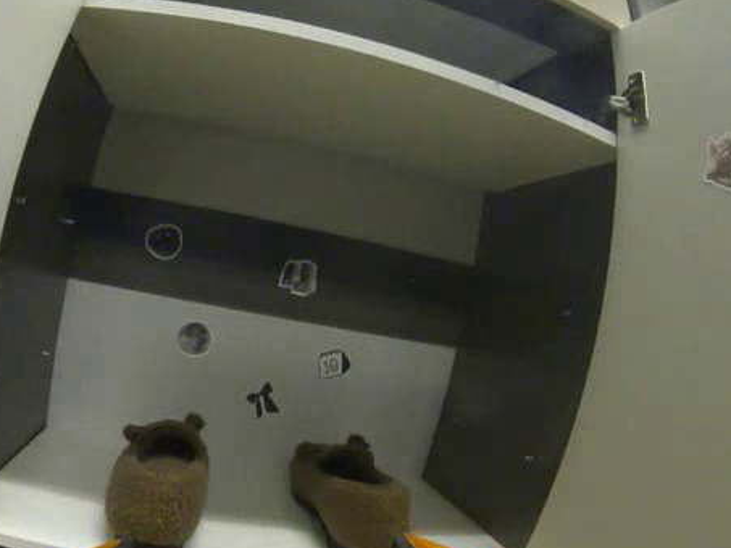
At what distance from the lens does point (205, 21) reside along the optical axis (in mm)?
310

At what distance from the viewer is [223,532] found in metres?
0.373

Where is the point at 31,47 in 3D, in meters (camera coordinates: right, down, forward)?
(-0.184, -0.158, 0.227)

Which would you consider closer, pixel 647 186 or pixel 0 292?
pixel 0 292

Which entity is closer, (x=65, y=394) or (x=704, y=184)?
(x=704, y=184)

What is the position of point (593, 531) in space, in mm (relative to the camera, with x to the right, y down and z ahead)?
(190, 220, 333)

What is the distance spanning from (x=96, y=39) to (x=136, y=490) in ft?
1.288

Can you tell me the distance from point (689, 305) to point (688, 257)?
42 mm

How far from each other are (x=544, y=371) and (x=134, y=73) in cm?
49.6

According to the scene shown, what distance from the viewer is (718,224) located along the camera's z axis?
31.4 centimetres

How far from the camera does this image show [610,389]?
38.2 centimetres

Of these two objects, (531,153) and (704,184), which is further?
(531,153)

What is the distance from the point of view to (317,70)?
1.254ft

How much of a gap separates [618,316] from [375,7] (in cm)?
42.4

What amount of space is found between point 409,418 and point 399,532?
0.245 metres

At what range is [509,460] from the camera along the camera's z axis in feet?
1.578

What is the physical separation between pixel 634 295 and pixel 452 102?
233 millimetres

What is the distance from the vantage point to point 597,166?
474 mm

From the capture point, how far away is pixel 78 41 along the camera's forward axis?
0.322 meters

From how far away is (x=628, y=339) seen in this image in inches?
15.02

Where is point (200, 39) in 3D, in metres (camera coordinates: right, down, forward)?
(-0.114, -0.204, 0.338)
